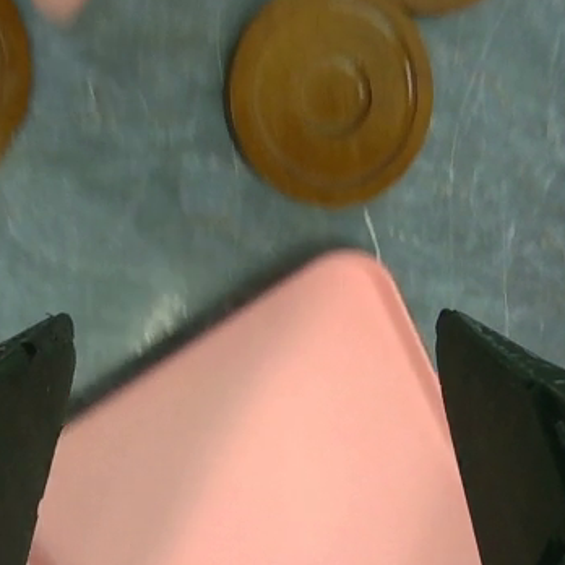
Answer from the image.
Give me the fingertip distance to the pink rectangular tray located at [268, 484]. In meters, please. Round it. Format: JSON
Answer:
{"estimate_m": 0.22}
